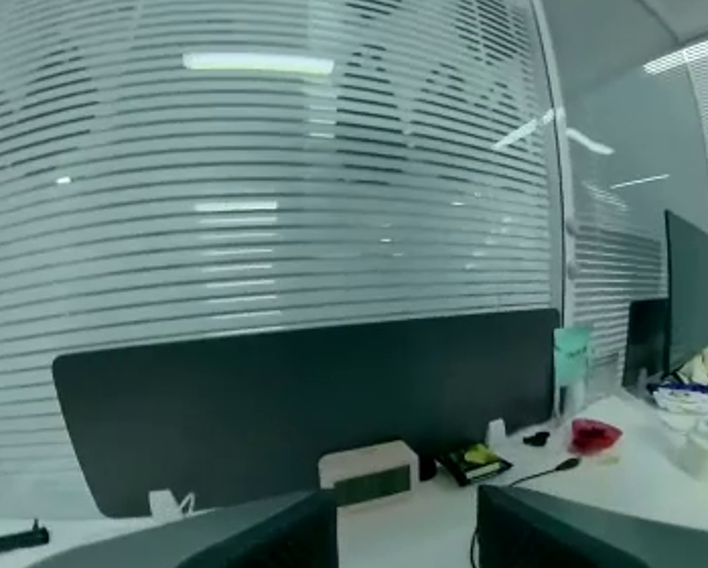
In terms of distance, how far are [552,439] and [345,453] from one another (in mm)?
409

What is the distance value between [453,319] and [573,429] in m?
0.348

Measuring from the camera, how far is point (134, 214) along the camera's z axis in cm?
39.5

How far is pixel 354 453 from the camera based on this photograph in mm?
397

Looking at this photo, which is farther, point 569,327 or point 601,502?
point 569,327

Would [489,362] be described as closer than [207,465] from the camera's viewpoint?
No

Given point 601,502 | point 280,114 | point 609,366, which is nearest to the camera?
point 601,502

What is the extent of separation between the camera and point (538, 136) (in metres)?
0.598

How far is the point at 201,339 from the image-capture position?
38.2 centimetres

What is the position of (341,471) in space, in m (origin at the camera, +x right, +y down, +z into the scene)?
(-0.023, 0.243, 0.356)

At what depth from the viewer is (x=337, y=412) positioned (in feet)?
1.353

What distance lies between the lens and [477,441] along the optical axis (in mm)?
465

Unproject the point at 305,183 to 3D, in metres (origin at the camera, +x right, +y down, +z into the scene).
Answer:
(-0.073, -0.148, 0.460)

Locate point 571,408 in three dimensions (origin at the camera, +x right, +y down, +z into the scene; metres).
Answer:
(0.474, 0.263, 0.527)

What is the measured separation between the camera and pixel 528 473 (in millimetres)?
377

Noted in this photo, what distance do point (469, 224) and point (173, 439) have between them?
577 millimetres

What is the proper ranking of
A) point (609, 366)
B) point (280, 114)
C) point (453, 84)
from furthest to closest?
point (609, 366)
point (453, 84)
point (280, 114)

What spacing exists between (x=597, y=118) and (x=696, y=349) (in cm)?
73.3

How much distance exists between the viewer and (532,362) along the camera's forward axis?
0.504 meters

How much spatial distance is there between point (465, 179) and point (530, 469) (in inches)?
20.71

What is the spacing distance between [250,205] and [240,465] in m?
0.361

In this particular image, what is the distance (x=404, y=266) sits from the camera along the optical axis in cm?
49.4

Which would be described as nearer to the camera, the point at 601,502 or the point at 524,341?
the point at 601,502
